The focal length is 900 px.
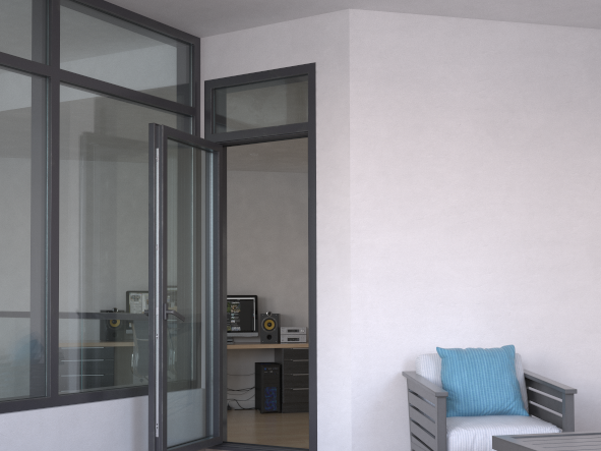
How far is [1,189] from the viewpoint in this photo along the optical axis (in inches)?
194

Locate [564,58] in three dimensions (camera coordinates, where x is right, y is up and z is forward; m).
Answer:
(1.75, 1.10, 5.96)

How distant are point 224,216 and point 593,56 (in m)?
2.72

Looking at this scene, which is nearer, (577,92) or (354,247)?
(354,247)

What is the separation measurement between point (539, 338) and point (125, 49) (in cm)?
321

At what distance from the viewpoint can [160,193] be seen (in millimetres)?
5469

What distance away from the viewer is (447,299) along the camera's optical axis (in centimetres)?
565

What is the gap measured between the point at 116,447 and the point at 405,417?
1761 millimetres

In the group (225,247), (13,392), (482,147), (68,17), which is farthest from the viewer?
(225,247)

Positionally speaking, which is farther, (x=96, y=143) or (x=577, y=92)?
(x=577, y=92)

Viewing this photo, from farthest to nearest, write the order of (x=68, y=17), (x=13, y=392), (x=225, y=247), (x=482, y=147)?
(x=225, y=247)
(x=482, y=147)
(x=68, y=17)
(x=13, y=392)

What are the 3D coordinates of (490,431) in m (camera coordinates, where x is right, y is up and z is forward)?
(1.03, -1.11, 4.77)

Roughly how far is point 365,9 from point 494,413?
2.60 m

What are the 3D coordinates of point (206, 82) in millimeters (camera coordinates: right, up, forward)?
(-634, 968, 6281)

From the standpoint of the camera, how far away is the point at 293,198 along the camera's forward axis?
34.4 ft

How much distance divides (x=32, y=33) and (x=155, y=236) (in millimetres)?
1315

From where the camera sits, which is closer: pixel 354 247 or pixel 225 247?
pixel 354 247

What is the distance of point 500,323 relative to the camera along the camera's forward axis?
5.71m

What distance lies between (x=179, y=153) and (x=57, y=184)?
0.85m

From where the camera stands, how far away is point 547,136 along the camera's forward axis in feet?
19.3

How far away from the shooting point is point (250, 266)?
33.8 ft

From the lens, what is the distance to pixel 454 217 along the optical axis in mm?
5706

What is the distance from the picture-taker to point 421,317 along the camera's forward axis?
5.61 m
